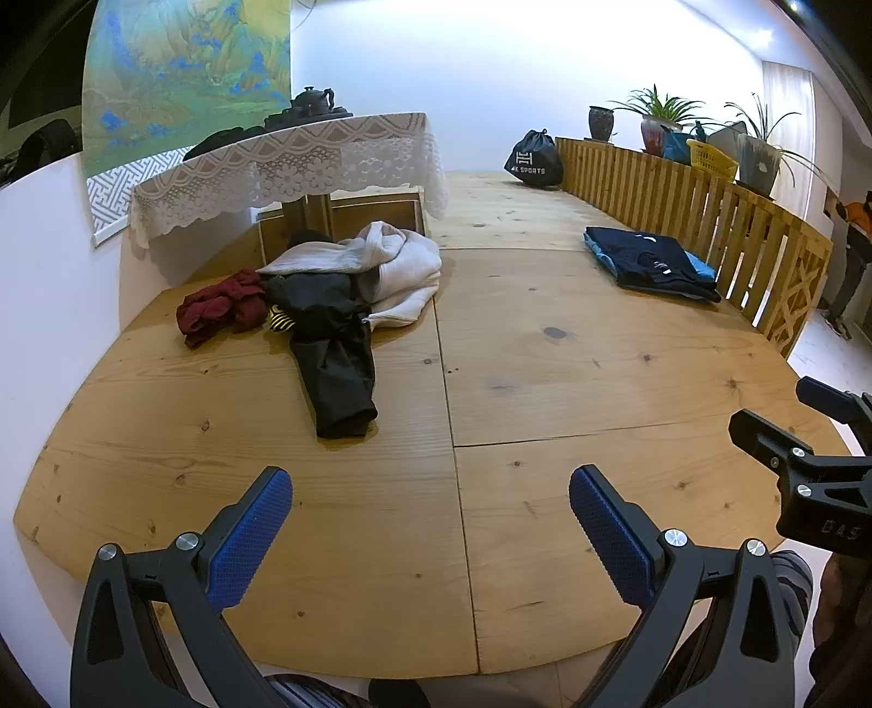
Working up from the photo's lower edge, would the wooden fence be met sooner than the wooden platform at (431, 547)?
Answer: No
If this photo were printed and then turned round through a full circle, which side would the dark red garment at (234, 300) be on, right or left?
Answer: Left
In a horizontally flipped copy of this photo, which side of the wooden platform would the wooden fence be on: left or right?
Answer: Left
If the image were flipped top-to-bottom, would the wooden platform lie to the left or right of the wooden fence?
Answer: Left
Sliding the dark red garment at (234, 300) straight sideways out of the frame, which way is the longer trip, left or right?
Answer: Right
